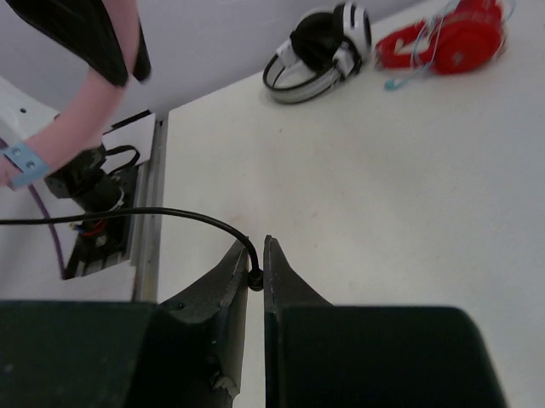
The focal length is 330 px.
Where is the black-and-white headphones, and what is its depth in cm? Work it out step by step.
Position in the image: (328, 44)
Edge pixels: (264, 83), (369, 20)
Span in pixels = √((369 − 264)² + (83 − 20)²) = 122 px
Real span ≈ 20.3 cm
Distance from the camera = focal length × real span / span in pixels = 330 × 20.3 / 122 = 54.9 cm
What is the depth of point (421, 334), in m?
0.03
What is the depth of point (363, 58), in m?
0.56
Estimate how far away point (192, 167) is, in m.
0.55
